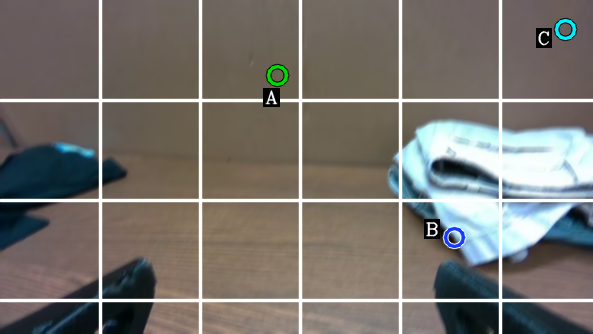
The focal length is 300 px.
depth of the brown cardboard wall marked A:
57 cm
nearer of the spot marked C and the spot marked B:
the spot marked B
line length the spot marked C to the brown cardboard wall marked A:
46 cm
